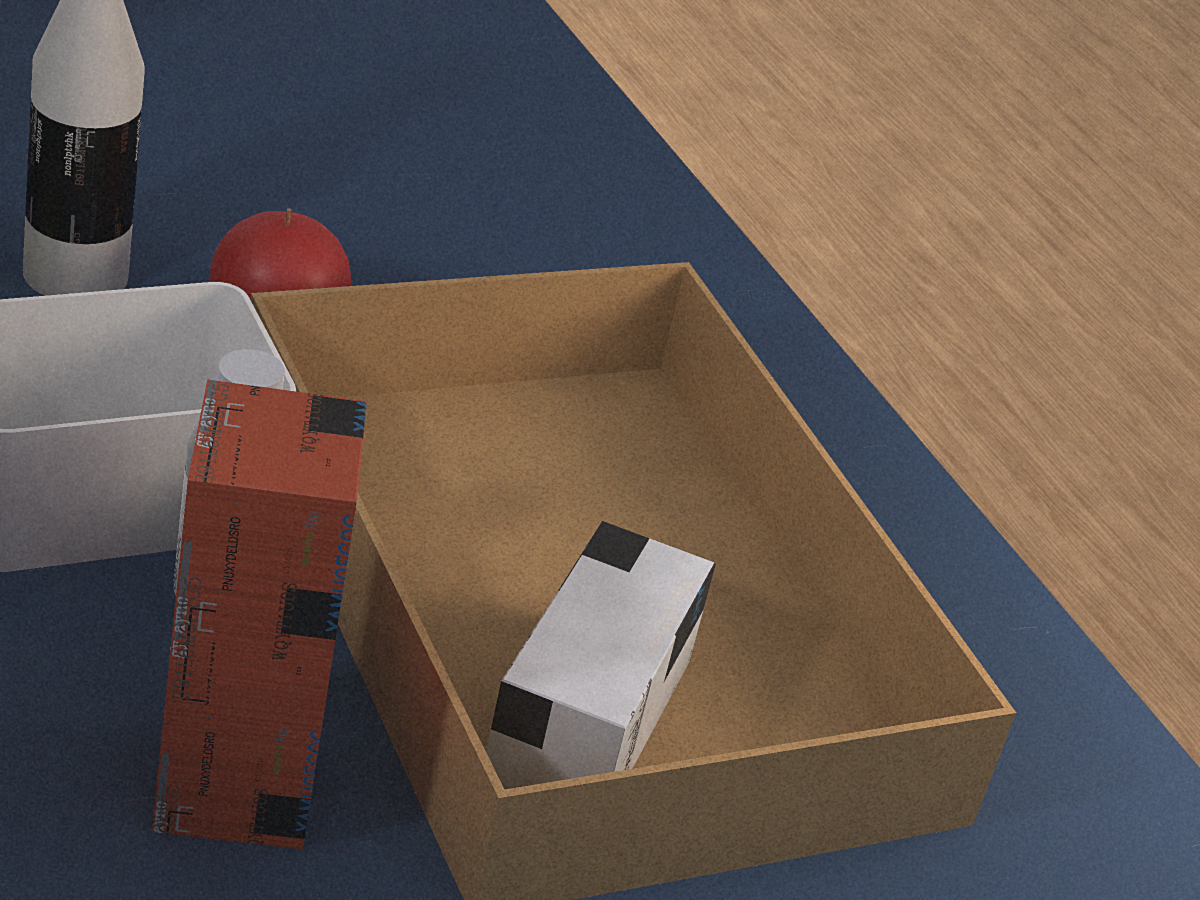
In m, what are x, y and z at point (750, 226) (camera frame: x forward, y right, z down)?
(2.828, 0.175, -0.260)

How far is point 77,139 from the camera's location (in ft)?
4.34

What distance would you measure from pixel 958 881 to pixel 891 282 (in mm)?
1697

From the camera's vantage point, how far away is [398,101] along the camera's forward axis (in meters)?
1.64

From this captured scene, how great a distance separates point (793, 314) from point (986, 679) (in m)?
0.42

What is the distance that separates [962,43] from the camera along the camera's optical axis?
3.33 m

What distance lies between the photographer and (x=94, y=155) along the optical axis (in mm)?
1330

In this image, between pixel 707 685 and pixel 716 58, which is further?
pixel 716 58

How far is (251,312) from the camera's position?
1.26 m

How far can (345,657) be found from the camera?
46.82 inches

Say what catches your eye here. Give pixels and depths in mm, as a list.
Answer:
- box [256, 611]: 999 mm

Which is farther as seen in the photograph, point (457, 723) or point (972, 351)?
point (972, 351)

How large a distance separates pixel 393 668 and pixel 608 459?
0.849 ft

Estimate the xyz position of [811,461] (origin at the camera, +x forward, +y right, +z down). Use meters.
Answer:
(1.278, 0.111, 0.006)

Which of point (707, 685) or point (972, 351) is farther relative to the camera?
point (972, 351)

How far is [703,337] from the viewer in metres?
1.38

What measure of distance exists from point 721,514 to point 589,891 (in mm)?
300

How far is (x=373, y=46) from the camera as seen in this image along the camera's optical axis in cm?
169.5
